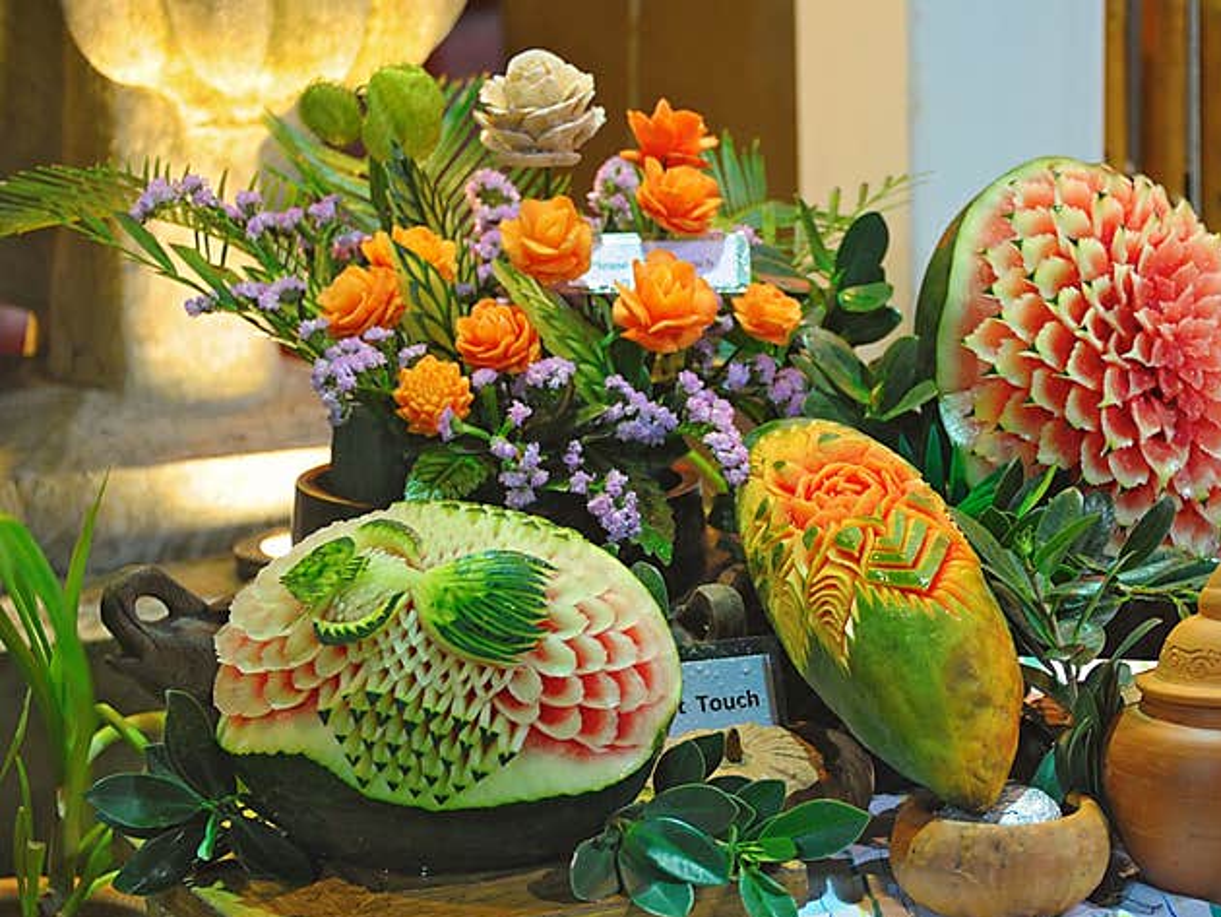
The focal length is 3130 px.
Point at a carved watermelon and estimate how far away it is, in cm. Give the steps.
Position in the image: (446, 689)
Endpoints: (214, 693), (679, 681)
Apparent span = √((679 - 214)² + (693 - 681)²) = 465 px
True span ≈ 25.6 cm
Distance = focal length · true span / apparent span = 3130 · 25.6 / 465 = 172.3 cm
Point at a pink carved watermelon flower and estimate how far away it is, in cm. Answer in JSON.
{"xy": [1107, 347], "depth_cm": 204.1}
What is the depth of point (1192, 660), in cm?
180.3
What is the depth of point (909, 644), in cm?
180.2
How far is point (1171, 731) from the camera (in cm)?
179.8
